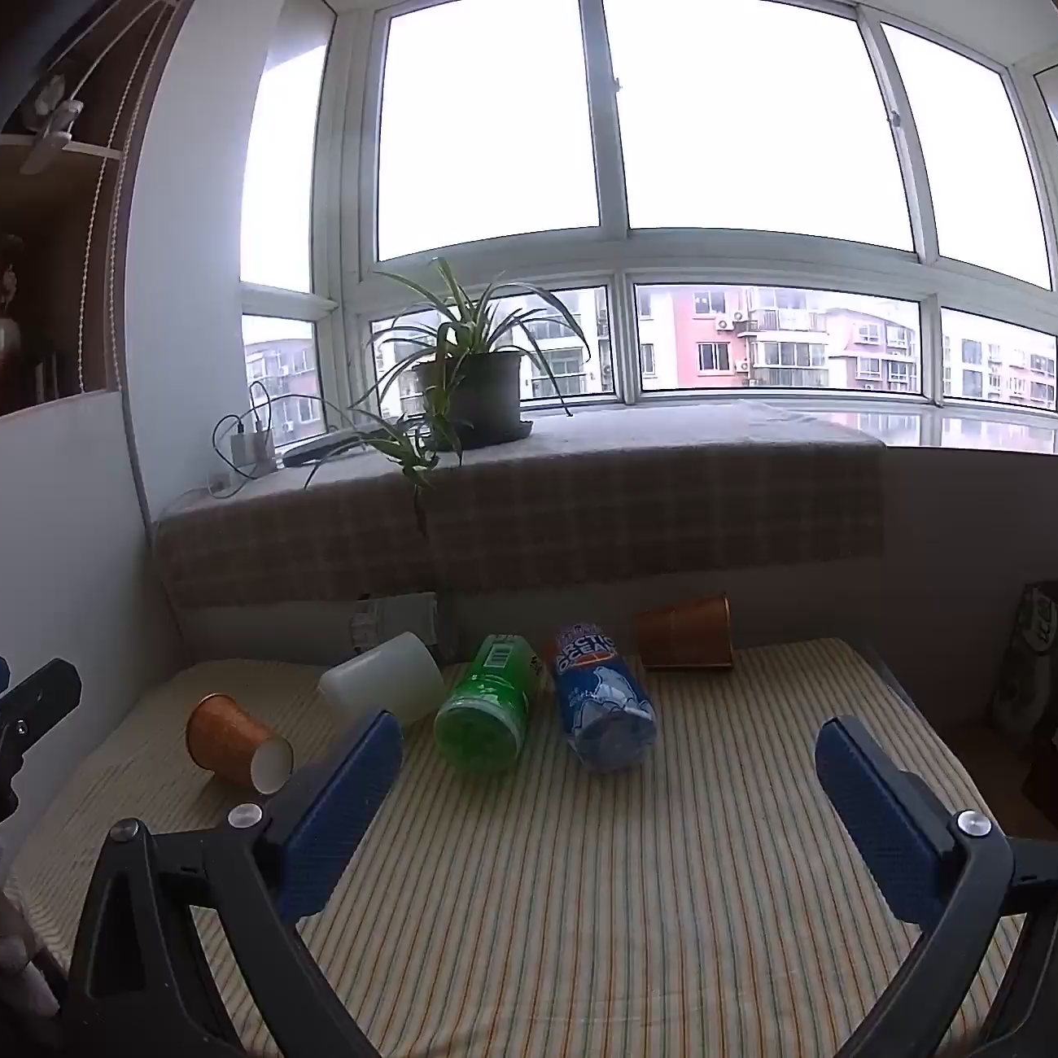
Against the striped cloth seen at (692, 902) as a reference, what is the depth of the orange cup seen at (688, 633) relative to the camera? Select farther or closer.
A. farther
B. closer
A
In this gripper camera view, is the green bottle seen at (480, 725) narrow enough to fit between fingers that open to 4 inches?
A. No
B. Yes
B
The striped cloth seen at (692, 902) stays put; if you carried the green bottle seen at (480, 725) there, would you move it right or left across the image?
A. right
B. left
A
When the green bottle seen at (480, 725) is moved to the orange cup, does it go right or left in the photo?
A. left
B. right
B
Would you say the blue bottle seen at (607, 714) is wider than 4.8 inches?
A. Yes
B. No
B
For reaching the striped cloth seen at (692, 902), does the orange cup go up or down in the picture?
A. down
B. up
A
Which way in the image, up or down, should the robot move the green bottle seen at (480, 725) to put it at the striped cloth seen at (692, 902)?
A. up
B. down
B
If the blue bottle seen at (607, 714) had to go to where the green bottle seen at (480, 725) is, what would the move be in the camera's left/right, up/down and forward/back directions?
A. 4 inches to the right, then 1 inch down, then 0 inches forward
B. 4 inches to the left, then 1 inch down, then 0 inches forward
B
